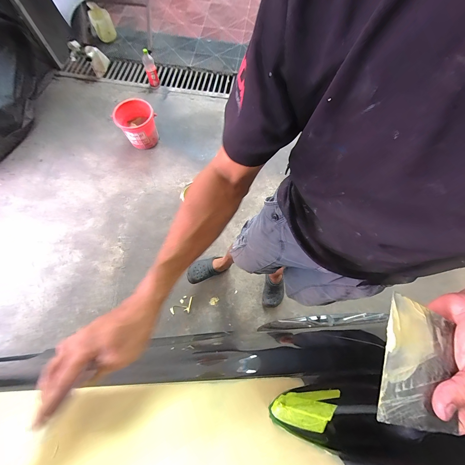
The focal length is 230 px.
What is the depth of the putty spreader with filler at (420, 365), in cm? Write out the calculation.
Edges: (417, 302), (418, 430)
Actual span ≈ 13.1 cm
Span in pixels = √((418 − 417)² + (430 − 302)²) = 128 px
Distance from the camera = focal length × actual span ÷ span in pixels = 230 × 13.1 ÷ 128 = 23.5 cm
